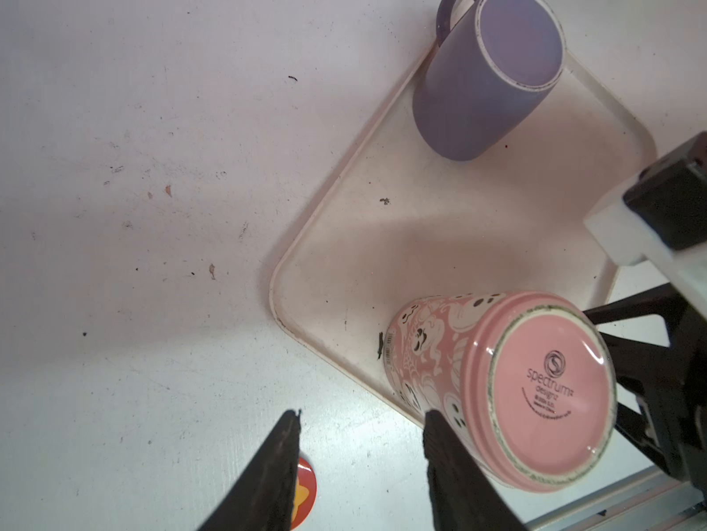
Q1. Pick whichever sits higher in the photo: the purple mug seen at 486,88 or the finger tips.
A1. The purple mug seen at 486,88 is higher in the photo.

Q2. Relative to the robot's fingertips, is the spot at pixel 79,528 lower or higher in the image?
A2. In the image, the spot at pixel 79,528 appears lower than the robot's fingertips.

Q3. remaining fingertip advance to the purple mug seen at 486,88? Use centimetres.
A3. I'd say 16.4 cm.

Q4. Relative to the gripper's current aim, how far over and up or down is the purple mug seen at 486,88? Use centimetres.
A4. 8.7 cm to the right and 9.5 cm up.

